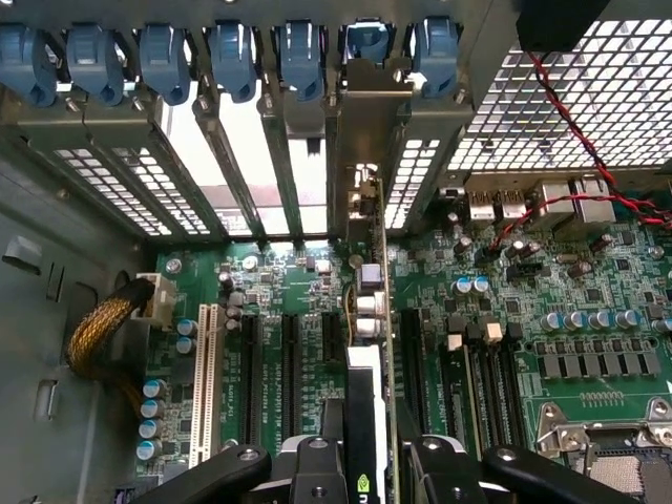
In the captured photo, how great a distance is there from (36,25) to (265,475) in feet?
0.446

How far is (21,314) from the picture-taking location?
0.449 feet

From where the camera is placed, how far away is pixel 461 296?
222 mm

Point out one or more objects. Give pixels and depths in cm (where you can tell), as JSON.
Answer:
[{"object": "braided cable", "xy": [100, 327]}, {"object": "gpu", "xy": [370, 305], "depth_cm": 15.6}, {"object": "CPU socket", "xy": [609, 453], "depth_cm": 19.6}]

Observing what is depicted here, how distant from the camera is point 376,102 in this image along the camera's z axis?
0.125m

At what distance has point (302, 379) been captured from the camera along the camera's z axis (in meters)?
0.207

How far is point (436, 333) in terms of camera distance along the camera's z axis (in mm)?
215

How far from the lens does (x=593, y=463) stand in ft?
0.637

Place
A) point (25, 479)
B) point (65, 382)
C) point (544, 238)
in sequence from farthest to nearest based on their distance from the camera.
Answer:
point (544, 238)
point (65, 382)
point (25, 479)

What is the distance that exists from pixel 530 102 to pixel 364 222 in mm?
83

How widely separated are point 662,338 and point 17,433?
0.948 feet

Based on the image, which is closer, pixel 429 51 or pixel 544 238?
pixel 429 51

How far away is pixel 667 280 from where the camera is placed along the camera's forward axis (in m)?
0.226

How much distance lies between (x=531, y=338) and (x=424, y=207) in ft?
0.299

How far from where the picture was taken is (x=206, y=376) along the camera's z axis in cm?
19.8

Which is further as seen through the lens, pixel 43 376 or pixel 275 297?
pixel 275 297

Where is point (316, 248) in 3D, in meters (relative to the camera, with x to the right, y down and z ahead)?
(-0.010, -0.005, 0.230)

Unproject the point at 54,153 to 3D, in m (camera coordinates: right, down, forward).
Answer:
(-0.097, -0.035, 0.141)
